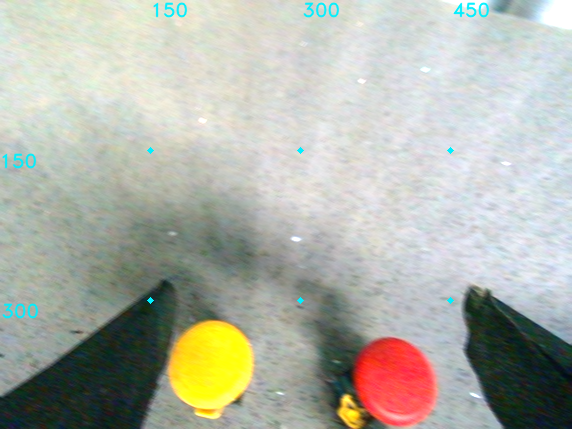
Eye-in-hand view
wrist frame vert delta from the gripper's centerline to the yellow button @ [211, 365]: down: 6.5 cm
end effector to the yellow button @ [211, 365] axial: 2.7 cm
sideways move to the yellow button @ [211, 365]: left: 4.2 cm
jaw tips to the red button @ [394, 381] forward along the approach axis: 2.5 cm
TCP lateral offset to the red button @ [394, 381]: right: 4.0 cm
